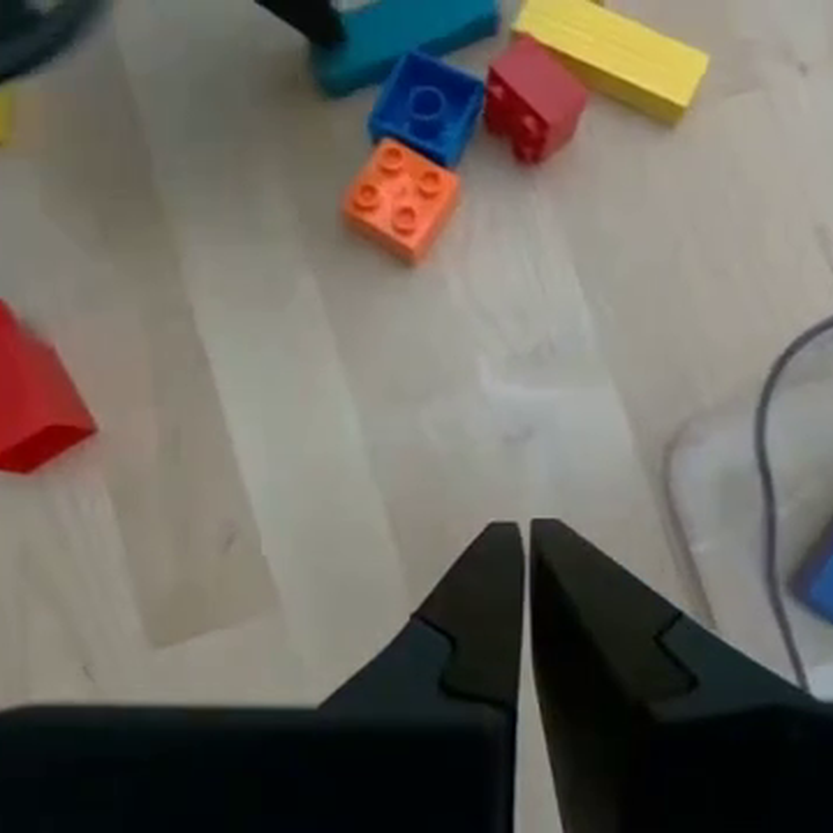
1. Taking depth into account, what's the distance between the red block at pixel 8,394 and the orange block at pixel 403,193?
5.9 inches
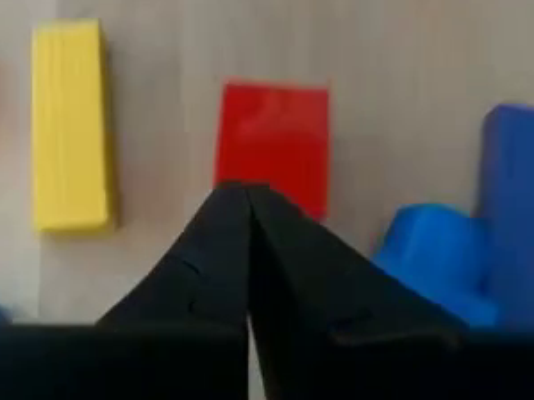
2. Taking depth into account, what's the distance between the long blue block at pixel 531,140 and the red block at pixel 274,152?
3.1 inches
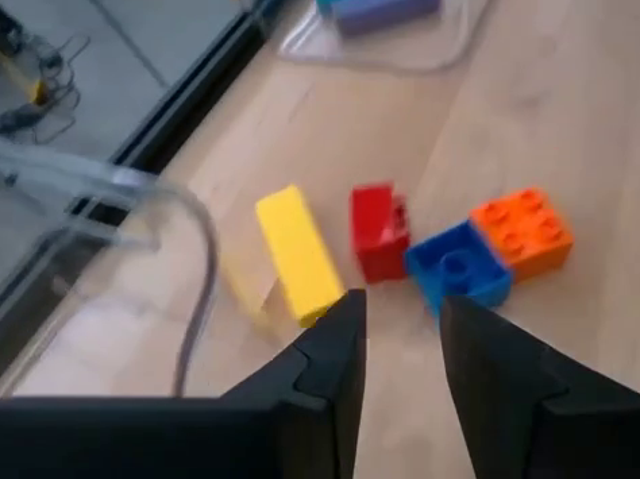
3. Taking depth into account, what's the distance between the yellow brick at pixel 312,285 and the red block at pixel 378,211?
1.7 inches
